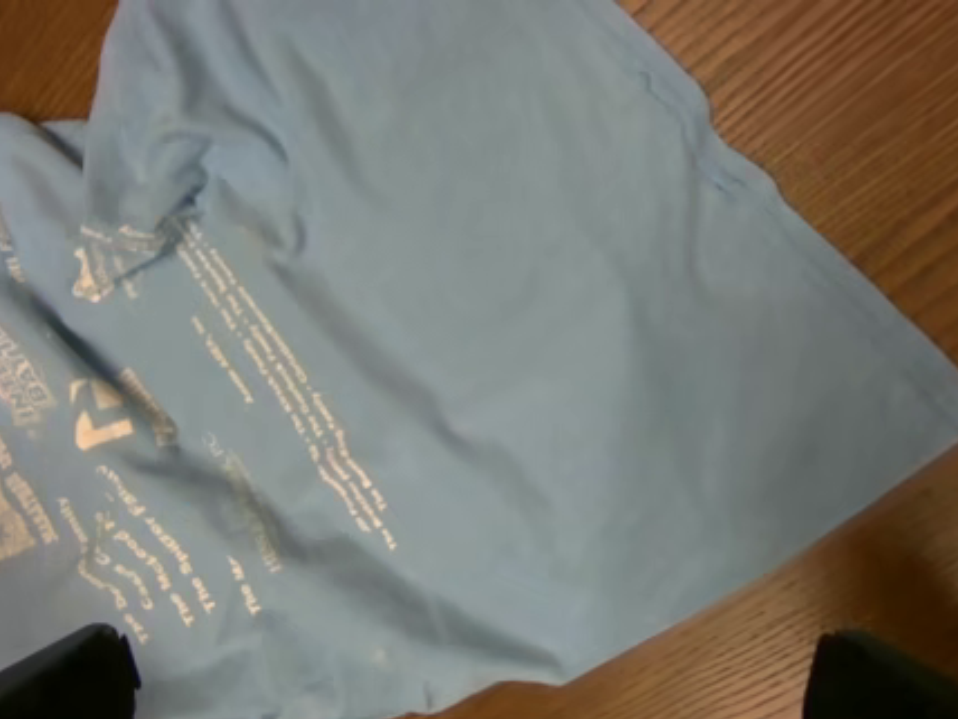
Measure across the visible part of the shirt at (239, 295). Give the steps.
True span ≈ 37.3 cm
Edge pixels: (101, 81), (491, 684)
Span in pixels = sqrt((491 - 101)^2 + (684 - 81)^2) = 718 px
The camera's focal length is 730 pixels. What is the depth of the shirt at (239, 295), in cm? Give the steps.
Distance from the camera = focal length * true span / span in pixels = 730 * 37.3 / 718 = 37.9 cm
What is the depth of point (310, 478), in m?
0.388
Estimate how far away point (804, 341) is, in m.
0.301
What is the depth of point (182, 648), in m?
0.438
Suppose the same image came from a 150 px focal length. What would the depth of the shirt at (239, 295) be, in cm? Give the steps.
Distance from the camera = focal length * true span / span in pixels = 150 * 37.3 / 718 = 7.8 cm
